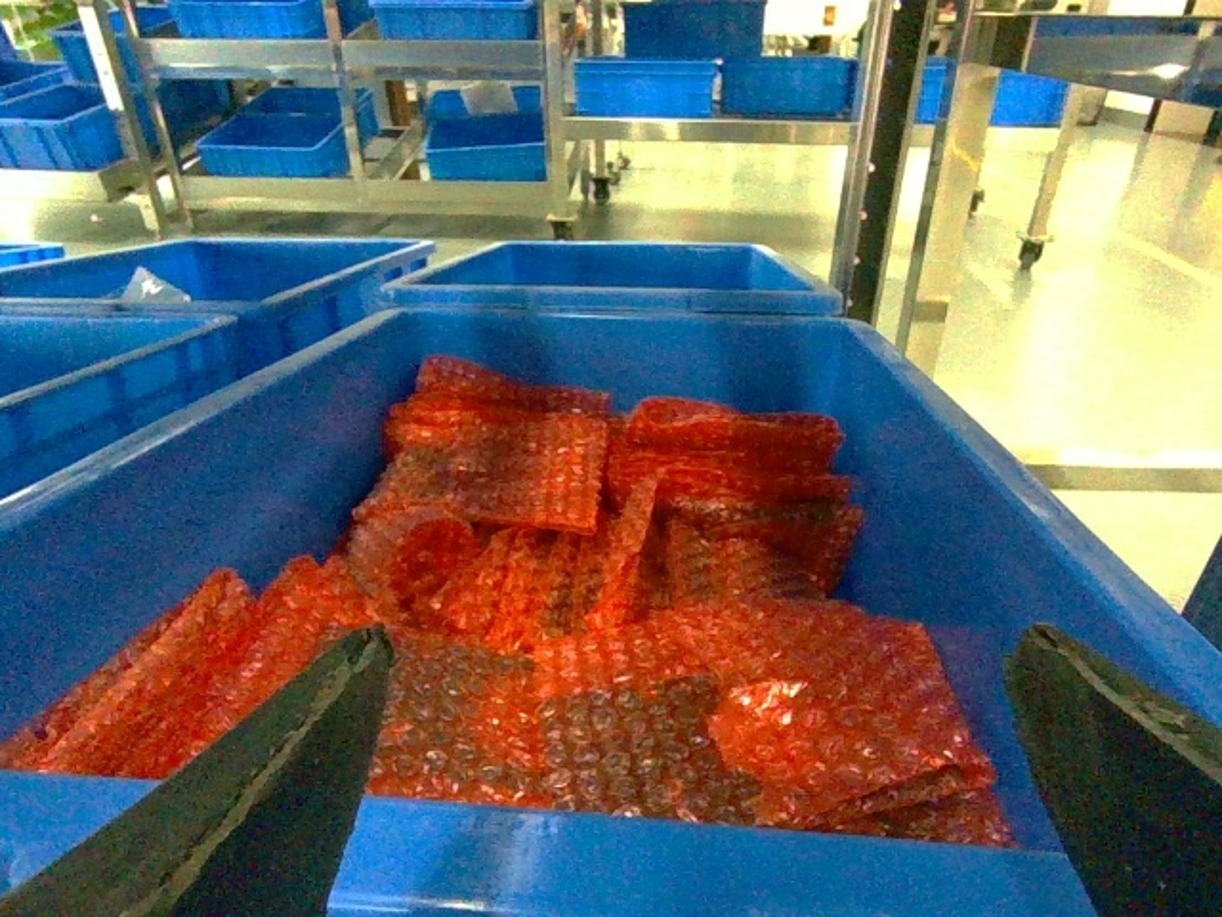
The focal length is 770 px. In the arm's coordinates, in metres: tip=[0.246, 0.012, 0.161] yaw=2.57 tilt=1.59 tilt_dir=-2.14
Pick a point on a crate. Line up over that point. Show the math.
Crate: pixel (955, 480)
Going straight down, the gripper lands at: (673, 878)
Error right in the picture ≈ 0.124 m
Error up in the picture ≈ 0.194 m
Picture right, in the arm's axes = (cos(yaw), sin(yaw)) = (cos(2.57), sin(2.57)) = (-0.841, 0.541)
Picture up, in the arm's axes = (-sin(yaw), cos(yaw)) = (-0.541, -0.841)
Move = error right * picture right + error up * picture up = 0.124 * (-0.841, 0.541) + 0.194 * (-0.541, -0.841) = (-0.209, -0.096) m
Target = tip + move = (0.246, 0.012) + (-0.209, -0.096) = (0.037, -0.084) m
Distance to move = sqrt((-0.209)^2 + (-0.096)^2) = 0.230 m
Lined up before the move (within 0.02 m)? 0.230 >= 0.02, so no
